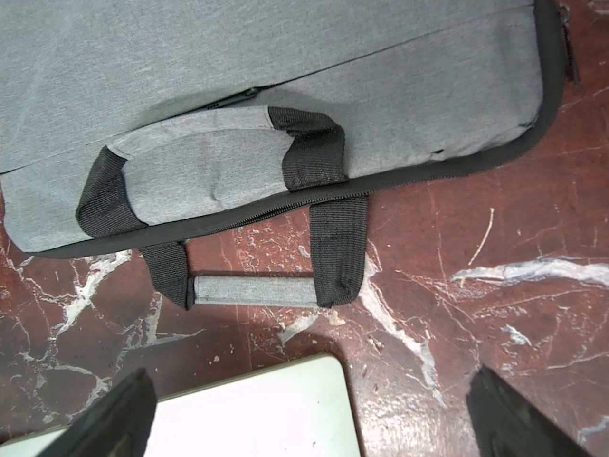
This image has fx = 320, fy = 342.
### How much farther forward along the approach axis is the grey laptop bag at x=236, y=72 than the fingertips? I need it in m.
Approx. 0.157 m.

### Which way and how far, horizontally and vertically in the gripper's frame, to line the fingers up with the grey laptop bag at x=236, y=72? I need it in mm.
You'd move 49 mm left and 65 mm up.

